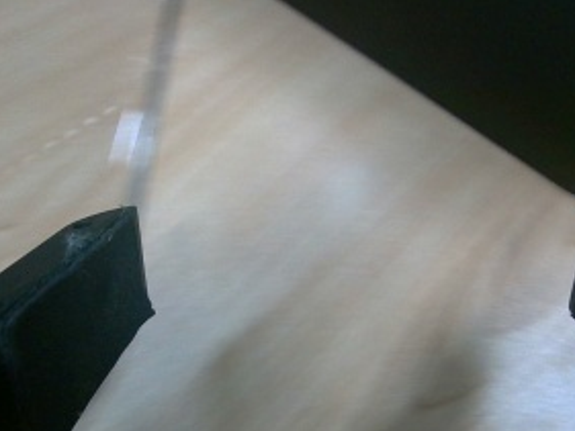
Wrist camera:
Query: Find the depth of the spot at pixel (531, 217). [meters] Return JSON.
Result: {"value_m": 0.131}
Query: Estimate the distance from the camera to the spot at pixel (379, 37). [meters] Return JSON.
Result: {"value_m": 0.149}
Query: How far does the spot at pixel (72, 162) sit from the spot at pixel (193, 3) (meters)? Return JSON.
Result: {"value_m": 0.084}
